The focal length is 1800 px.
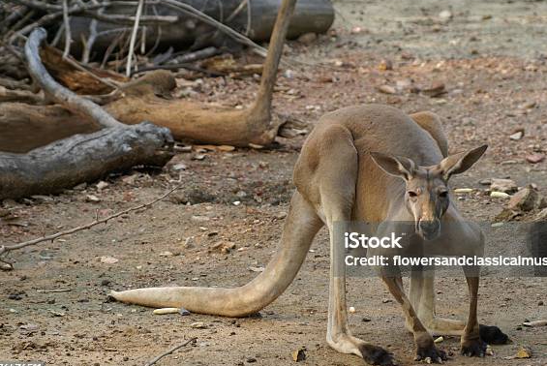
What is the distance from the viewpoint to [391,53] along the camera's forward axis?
20554 mm

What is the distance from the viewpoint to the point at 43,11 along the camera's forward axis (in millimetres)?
16742

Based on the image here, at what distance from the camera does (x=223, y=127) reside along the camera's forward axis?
48.3 feet

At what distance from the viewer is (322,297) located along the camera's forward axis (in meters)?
9.68

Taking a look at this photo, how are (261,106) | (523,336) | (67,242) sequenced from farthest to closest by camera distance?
(261,106) > (67,242) > (523,336)

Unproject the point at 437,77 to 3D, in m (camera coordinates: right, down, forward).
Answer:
(1.70, -1.09, 18.75)

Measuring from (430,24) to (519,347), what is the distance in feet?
49.0

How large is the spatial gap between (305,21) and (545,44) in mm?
2761

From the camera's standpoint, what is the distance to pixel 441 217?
24.3 ft

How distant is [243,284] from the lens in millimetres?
10106

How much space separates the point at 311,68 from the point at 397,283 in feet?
39.4

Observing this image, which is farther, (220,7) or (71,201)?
(220,7)

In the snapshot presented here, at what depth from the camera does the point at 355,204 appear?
8.47 metres

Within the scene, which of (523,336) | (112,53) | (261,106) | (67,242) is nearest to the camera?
(523,336)

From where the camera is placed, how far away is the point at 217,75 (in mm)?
18830

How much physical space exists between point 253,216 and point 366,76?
712cm

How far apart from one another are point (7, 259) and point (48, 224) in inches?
47.7

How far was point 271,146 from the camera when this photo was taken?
15.0 metres

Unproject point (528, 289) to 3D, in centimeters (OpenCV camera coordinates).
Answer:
(135, 57, 959)

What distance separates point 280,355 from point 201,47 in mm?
11990

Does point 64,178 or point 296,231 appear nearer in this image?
point 296,231

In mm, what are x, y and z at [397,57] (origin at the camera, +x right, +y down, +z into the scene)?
(1392, -1408, 20259)
